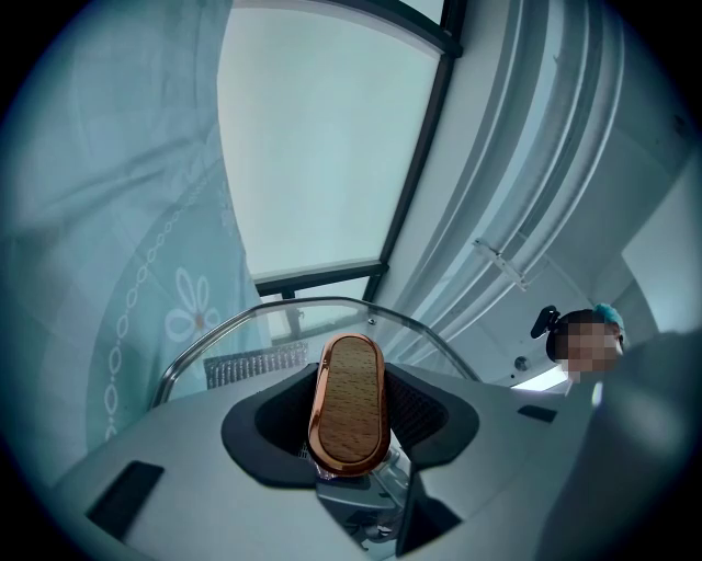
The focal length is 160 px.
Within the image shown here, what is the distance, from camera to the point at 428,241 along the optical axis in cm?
104.5

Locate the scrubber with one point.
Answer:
[256,364]

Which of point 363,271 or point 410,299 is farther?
point 410,299

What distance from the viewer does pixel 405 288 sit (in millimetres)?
1388

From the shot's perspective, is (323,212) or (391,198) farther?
(391,198)

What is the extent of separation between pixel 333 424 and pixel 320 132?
0.996 metres

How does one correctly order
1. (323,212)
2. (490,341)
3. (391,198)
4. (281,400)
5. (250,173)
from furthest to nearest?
(490,341), (391,198), (323,212), (250,173), (281,400)

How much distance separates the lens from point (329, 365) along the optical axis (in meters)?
0.093

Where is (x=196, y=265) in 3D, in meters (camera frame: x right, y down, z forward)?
(-0.251, -0.030, 0.211)

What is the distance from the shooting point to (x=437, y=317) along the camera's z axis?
134.0 centimetres

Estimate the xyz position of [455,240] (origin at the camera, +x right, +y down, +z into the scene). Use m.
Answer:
(0.778, -0.324, 1.089)

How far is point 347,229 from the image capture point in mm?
1140

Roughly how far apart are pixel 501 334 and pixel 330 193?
174.6 centimetres

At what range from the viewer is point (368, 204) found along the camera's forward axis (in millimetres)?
1052

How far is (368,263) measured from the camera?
1.453 metres

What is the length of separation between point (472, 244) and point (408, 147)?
2.500 ft

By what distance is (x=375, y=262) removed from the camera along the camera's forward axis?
148.4 centimetres

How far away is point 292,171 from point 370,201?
0.532 meters
